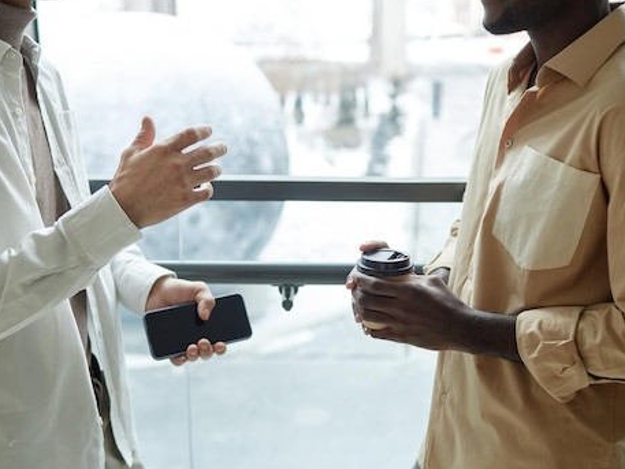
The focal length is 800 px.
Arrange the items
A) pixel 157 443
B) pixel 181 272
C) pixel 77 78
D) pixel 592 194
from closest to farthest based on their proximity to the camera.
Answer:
pixel 592 194 → pixel 181 272 → pixel 157 443 → pixel 77 78

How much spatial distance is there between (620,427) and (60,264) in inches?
38.3

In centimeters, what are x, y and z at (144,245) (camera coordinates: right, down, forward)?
(-50, 3, 235)

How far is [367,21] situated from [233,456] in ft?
5.43

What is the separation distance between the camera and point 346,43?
3.28 meters

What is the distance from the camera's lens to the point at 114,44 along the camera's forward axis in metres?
2.98

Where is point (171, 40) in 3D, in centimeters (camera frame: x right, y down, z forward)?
(-52, -72, 296)

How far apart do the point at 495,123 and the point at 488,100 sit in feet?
0.37

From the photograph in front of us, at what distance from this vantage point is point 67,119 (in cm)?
170

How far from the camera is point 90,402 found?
149 centimetres

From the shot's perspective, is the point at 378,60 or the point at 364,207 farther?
the point at 378,60

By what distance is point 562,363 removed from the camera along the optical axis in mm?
1300

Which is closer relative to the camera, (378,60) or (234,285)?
(234,285)

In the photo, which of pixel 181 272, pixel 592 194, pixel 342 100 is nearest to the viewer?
pixel 592 194

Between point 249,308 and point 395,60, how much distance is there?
146 centimetres

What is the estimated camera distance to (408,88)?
12.6ft

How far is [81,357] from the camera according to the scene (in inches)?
57.5

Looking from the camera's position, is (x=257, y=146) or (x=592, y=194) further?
(x=257, y=146)

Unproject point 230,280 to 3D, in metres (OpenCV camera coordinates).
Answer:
(-0.22, 0.12, 2.13)

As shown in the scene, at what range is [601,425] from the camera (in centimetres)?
139

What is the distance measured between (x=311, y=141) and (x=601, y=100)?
6.69 ft

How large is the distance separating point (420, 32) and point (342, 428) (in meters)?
1.46

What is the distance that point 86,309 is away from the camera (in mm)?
1599
